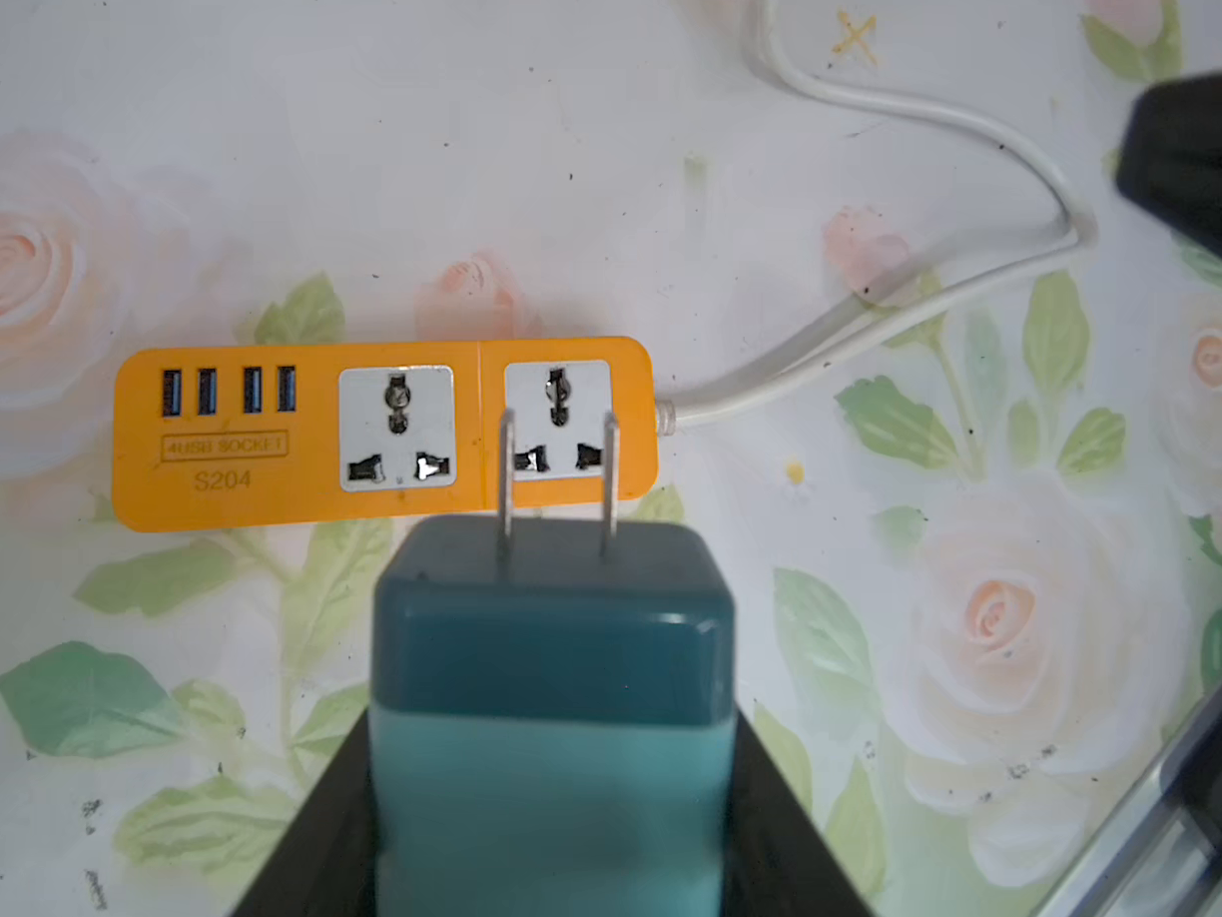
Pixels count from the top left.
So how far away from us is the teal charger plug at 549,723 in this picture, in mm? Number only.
84

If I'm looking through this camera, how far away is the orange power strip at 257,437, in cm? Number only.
19.7

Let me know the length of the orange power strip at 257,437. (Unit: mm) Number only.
159

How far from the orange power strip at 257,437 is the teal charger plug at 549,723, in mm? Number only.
144

